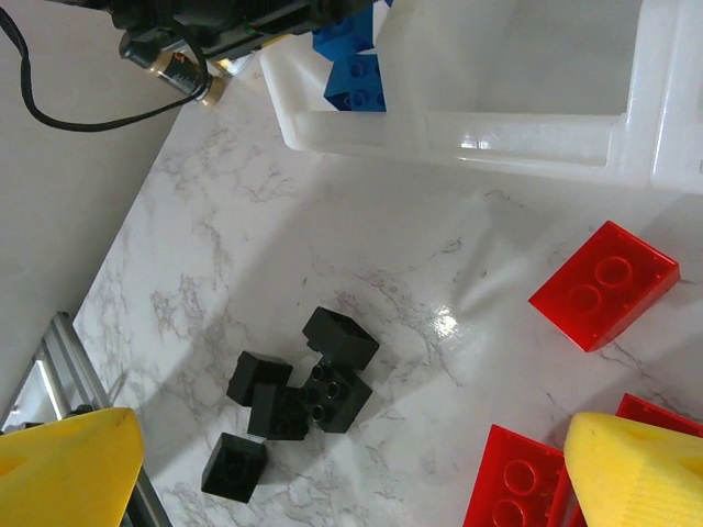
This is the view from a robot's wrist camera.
- how much sideways and how much vertical for the gripper to target the blue lego at (347, 37)
Tell me briefly.
- Go 0.5 cm left and 8.9 cm up.
- Tell me which way, left or right, the TCP should go for the red lego at (616, 275). Tell me briefly.
- Hmm, right.
- Suppose you drive the end effector forward by 20 cm. Would you still come up short of the red lego at (616, 275)? Answer yes or no.
- No.
